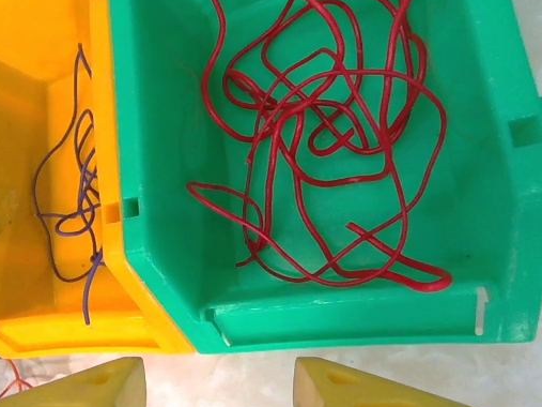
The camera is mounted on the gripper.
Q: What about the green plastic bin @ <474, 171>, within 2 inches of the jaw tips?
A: No
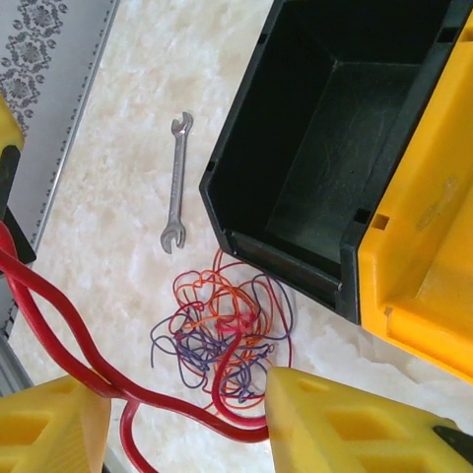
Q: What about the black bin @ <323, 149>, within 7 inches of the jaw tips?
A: No
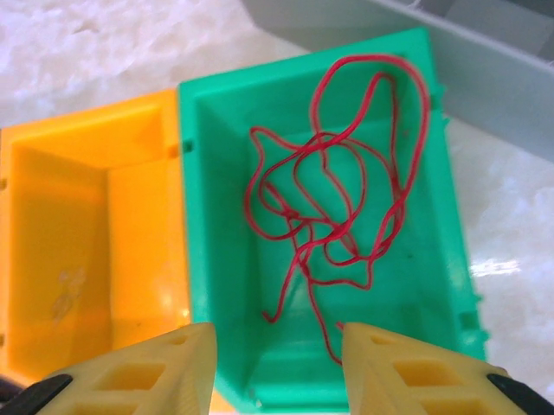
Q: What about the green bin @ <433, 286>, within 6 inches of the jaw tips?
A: Yes
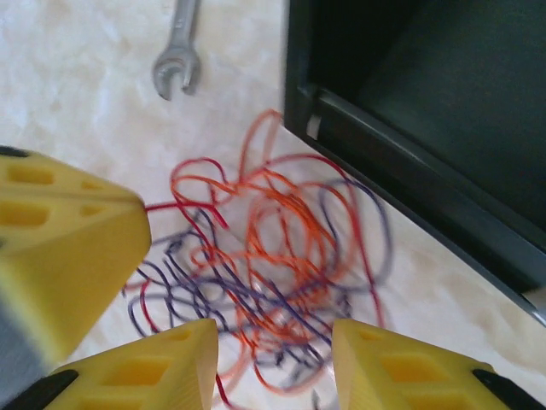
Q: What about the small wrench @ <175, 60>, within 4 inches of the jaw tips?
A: No
